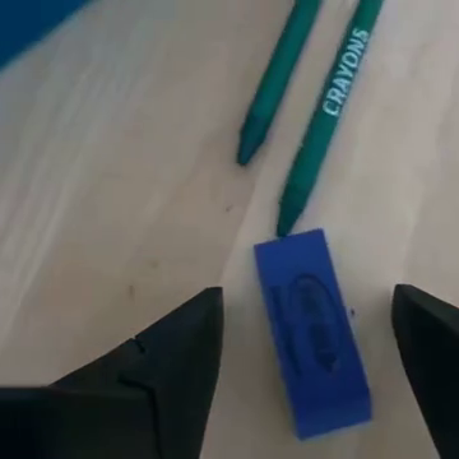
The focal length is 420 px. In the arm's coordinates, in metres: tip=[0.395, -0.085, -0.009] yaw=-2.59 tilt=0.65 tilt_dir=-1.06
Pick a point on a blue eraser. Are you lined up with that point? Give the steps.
Blue eraser: pixel (313, 329)
Where the gripper would land if lowered vertically: (308, 302)
Gap right in the image ≈ 0.001 m
Gap up in the image ≈ -0.006 m
Image right, in the arm's axes = (cos(yaw), sin(yaw)) = (cos(-2.59), sin(-2.59)) = (-0.852, -0.524)
Image up, in the arm's axes = (-sin(yaw), cos(yaw)) = (0.524, -0.852)
Move = gap right * image right + gap up * image up = 0.001 * (-0.852, -0.524) + (-0.006) * (0.524, -0.852) = (-0.004, 0.005) m
Goal = tip + move = (0.395, -0.085) + (-0.004, 0.005) = (0.391, -0.080) m
Distance to move = sqrt((-0.004)^2 + 0.005^2) = 0.006 m
Lined up (within 0.02 m)? 0.006 < 0.02, so yes
